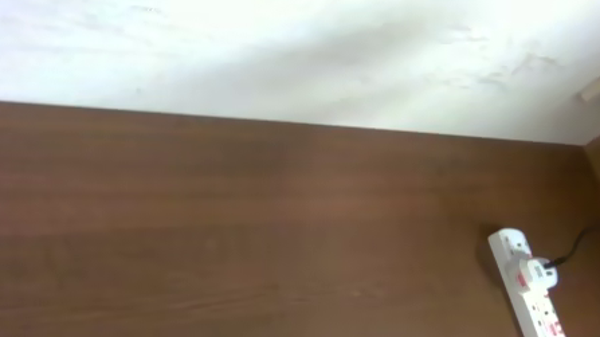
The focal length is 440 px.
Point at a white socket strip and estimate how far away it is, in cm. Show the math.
Pixel: (544, 334)
Endpoints: (510, 301), (541, 288)
Span in the image = sqrt((541 - 510)^2 + (301 - 288)^2) = 34 px
Real span: about 5.0 cm
Depth = focal length * real span / span in the image = 440 * 5.0 / 34 = 64.7 cm
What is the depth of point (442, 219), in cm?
66.1
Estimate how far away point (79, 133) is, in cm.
46.5
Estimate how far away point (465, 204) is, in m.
0.701
